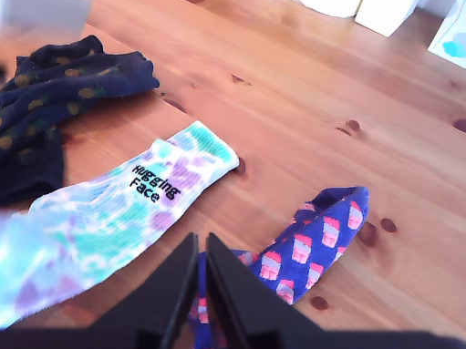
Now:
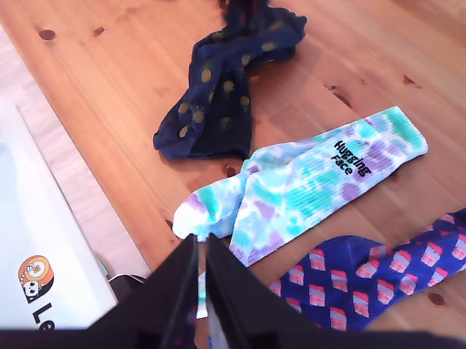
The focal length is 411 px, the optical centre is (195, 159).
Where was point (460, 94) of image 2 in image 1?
[287, 85]
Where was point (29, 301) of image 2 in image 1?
out of view
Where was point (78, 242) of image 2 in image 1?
out of view
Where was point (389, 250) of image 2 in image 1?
[255, 256]
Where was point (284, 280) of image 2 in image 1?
hidden
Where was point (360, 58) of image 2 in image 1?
[186, 63]
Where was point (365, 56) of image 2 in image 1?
[190, 61]
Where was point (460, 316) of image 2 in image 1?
[348, 316]
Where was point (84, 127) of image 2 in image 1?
out of view
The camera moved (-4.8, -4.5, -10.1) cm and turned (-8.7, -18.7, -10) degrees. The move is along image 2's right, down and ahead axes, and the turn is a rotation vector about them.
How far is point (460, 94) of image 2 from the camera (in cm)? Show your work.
In image 1: (287, 85)
Lens distortion: small
With the camera's turn undone = (287, 85) rotated by (8.7, 18.7, 10) degrees = (473, 35)
Disparity in y = 35 - 94 = -59 px
Pixels from centre = 35 - 159 = -124 px
Depth = (focal length · move down - pixels from centre · move ahead) / disparity = (411 · (-4.5) - (-124) · (-10.1)) / (-59) = (-1849.5 - 1252.4) / (-59) = -3101.9 / (-59) = 52.6 cm
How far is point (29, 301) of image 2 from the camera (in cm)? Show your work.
In image 1: out of view, so can't triangulate
Depth by eye ≈ 42.9 cm
